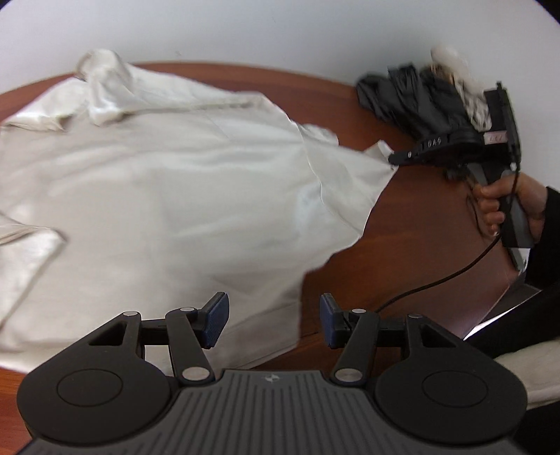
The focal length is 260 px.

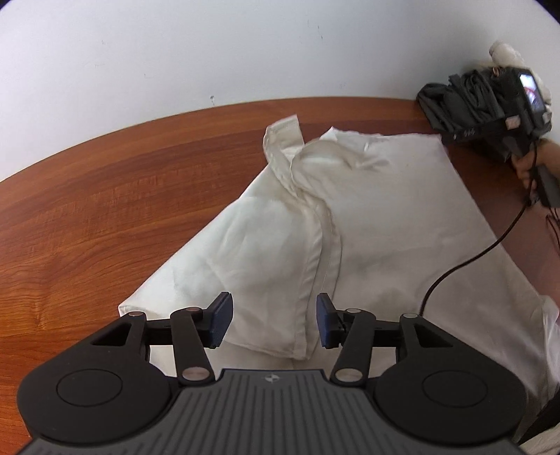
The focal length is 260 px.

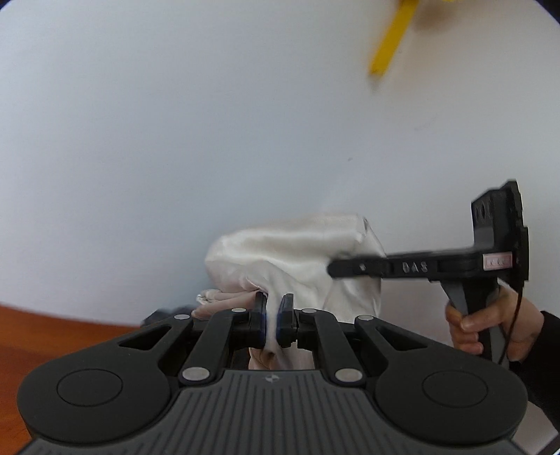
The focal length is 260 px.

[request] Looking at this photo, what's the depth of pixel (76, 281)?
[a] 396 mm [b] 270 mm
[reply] a
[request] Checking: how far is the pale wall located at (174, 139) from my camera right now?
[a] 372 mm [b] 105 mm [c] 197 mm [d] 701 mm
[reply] a
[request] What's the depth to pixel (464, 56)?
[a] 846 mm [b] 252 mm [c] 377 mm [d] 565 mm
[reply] c
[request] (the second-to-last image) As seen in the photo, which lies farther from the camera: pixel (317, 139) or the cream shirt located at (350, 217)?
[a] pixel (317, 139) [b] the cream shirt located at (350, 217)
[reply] a
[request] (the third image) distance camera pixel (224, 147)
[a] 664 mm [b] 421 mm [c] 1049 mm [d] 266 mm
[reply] b
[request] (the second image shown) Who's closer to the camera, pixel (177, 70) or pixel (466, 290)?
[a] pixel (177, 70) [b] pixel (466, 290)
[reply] b
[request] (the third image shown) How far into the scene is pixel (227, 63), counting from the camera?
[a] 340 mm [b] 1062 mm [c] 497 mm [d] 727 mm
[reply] a
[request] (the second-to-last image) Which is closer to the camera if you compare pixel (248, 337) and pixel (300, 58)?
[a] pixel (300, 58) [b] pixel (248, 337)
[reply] b
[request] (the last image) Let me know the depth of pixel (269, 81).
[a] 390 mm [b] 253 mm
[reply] a
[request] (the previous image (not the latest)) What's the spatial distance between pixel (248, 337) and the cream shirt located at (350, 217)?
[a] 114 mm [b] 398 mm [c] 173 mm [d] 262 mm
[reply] c
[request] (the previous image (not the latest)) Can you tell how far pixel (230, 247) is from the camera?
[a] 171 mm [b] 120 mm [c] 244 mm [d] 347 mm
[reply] c
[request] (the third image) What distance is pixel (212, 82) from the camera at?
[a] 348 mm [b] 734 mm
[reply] a
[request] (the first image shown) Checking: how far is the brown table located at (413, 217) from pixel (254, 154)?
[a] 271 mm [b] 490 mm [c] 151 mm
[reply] a
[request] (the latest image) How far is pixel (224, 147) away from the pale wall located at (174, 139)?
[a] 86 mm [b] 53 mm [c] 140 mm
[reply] a
